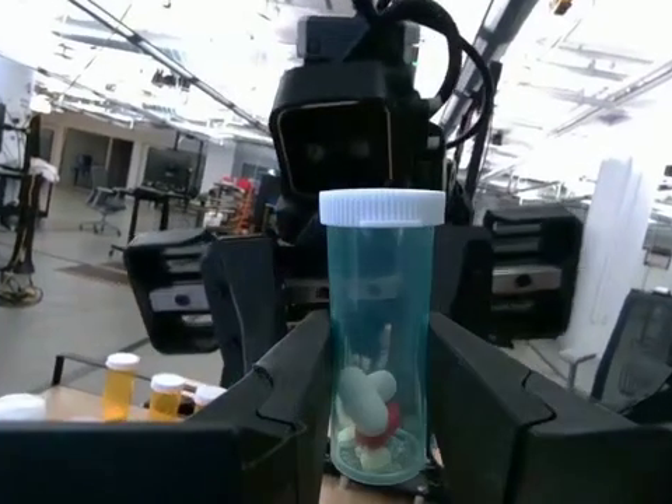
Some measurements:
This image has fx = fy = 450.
Q1. What's the camera's distance to the green medicine bottle at (378, 336)?
A1. 0.09 m

Q2. Next, the distance between the spot at pixel (598, 392) and the spot at pixel (256, 154).
A2. 4.46 m

Q3. What's the camera depth reading for the spot at pixel (256, 154)?
A3. 5.53 m

Q4. The spot at pixel (121, 381) and the spot at pixel (559, 48): which one is nearer to the camera?
A4. the spot at pixel (121, 381)

Q5. Tell me the distance between the camera and the spot at pixel (91, 171).
A5. 5.28 m

Q6. How far into the scene is the spot at pixel (609, 101), counting from the camera?
A6. 4.51 m

Q7. Estimate how far from the lens the spot at pixel (598, 392) is.
A7. 2.13 m

